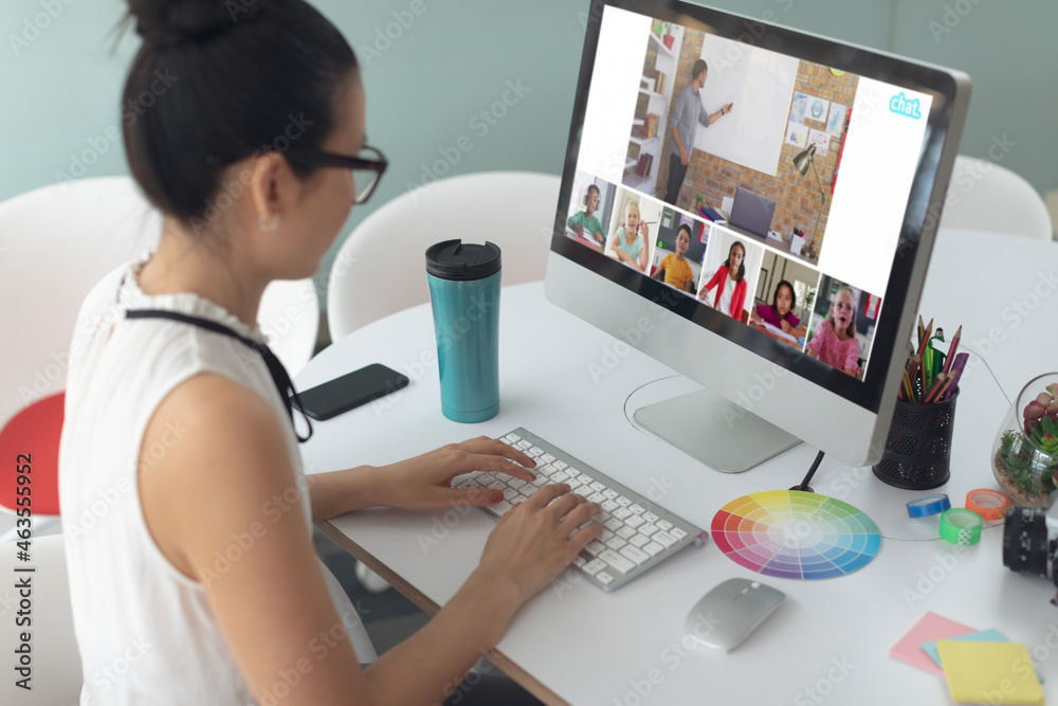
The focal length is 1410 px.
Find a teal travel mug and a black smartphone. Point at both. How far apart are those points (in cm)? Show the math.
Teal travel mug: at (467, 326), depth ≈ 151.3 cm
Black smartphone: at (351, 391), depth ≈ 162.0 cm
Gap in the image plane ≈ 15.5 cm
Depth gap = 162.0 - 151.3 = 10.7 cm
Straight-line distance = √(gap in the image plane² + depth gap²) = √(15.5² + 10.7²) = 18.8 cm
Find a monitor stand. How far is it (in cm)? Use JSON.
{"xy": [715, 430], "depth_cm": 151.7}
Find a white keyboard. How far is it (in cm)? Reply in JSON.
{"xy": [617, 518], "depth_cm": 136.4}
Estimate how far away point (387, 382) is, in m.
1.64
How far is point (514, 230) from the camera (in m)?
2.15
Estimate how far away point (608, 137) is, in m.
1.51
